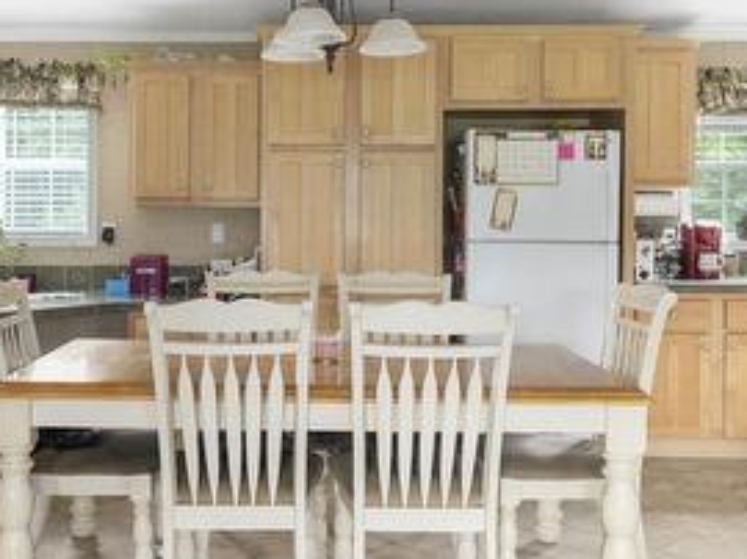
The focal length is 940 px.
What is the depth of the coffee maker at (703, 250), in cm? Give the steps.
Edge pixels: (700, 222), (700, 279)
Actual span ≈ 30.9 cm
Span in the image = 279 - 222 = 57 px
Depth = focal length * actual span / span in the image = 940 * 30.9 / 57 = 509.6 cm
